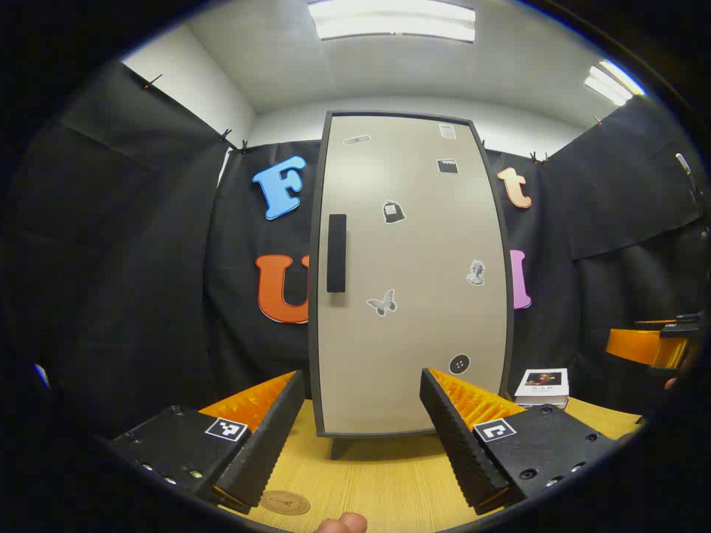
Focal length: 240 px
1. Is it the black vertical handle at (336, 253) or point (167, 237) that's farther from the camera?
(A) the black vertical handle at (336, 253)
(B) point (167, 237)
B
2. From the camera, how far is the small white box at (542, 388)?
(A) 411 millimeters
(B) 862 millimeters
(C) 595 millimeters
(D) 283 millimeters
A
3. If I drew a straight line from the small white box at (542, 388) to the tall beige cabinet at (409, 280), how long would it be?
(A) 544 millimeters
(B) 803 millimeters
A
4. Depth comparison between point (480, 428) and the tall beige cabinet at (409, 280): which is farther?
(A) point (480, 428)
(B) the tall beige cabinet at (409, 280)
B
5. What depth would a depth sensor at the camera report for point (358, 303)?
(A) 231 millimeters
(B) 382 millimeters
B
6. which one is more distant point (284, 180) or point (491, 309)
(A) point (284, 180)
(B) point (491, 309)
A
